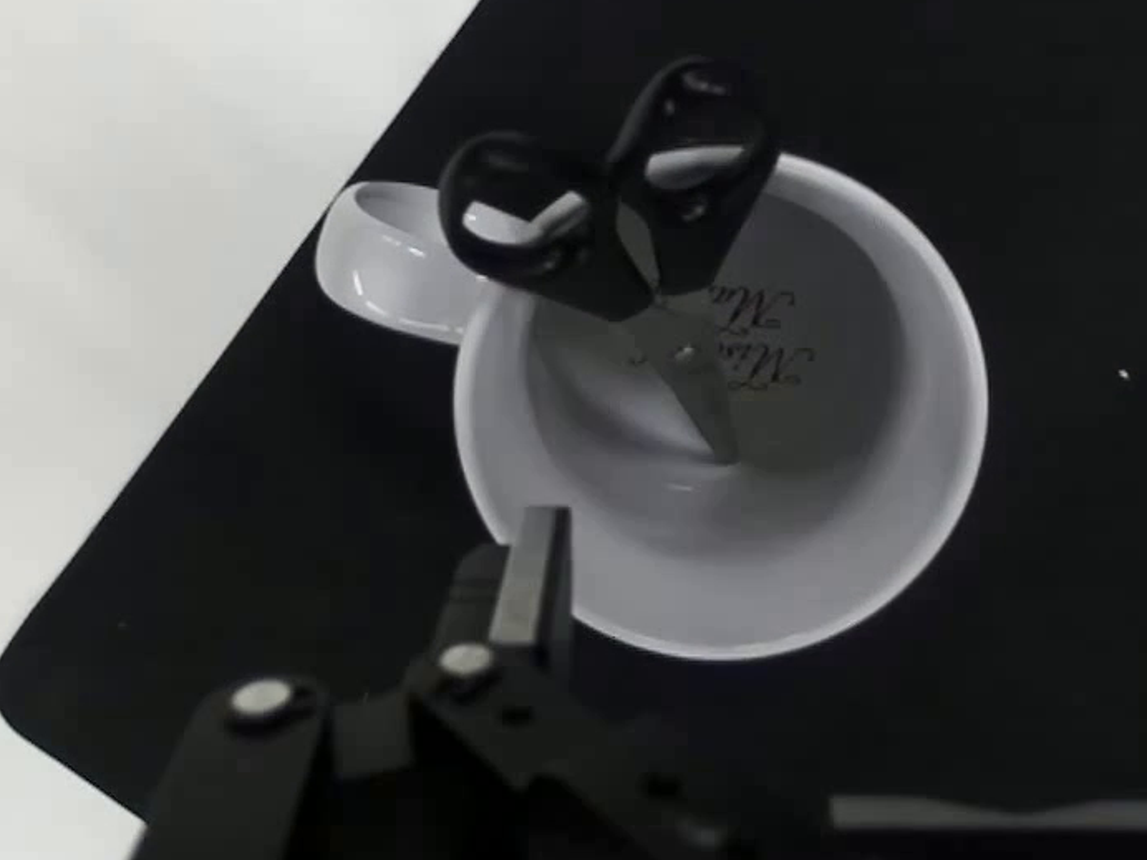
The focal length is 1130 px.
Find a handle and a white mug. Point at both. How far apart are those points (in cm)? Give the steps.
Handle: pixel (569, 262), depth ≈ 17.6 cm
White mug: pixel (738, 557), depth ≈ 23.6 cm
Gap across the image ≈ 6.2 cm
Depth gap = 23.6 - 17.6 = 6.0 cm
Straight-line distance = √(gap across the image² + depth gap²) = √(6.2² + 6.0²) = 8.6 cm
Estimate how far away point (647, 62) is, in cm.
27.0
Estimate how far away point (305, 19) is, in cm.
27.1
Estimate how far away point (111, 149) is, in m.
0.281
